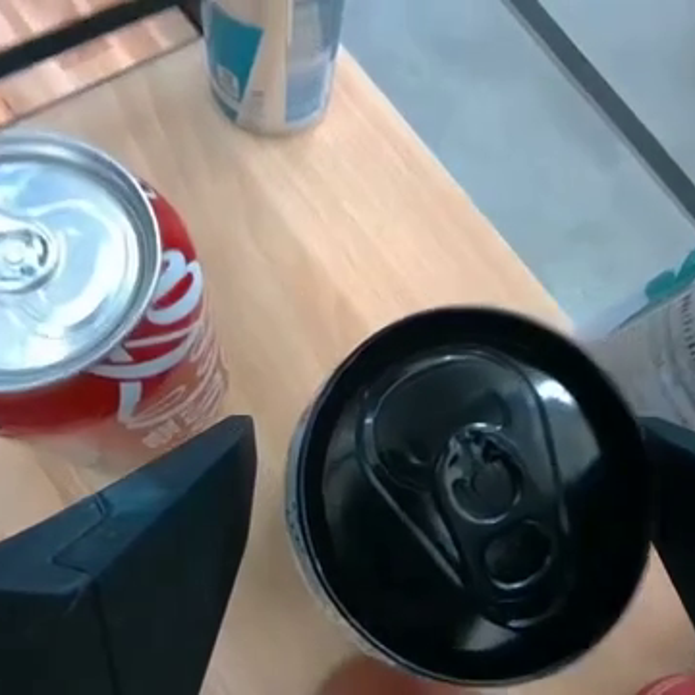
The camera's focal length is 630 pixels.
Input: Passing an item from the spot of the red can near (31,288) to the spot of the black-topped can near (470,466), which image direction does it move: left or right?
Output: right
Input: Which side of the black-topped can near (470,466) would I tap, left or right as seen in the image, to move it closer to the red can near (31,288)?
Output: right
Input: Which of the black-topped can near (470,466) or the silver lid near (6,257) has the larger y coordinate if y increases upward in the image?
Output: the silver lid
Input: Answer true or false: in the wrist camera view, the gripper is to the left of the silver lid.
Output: false
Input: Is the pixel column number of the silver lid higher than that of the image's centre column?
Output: no
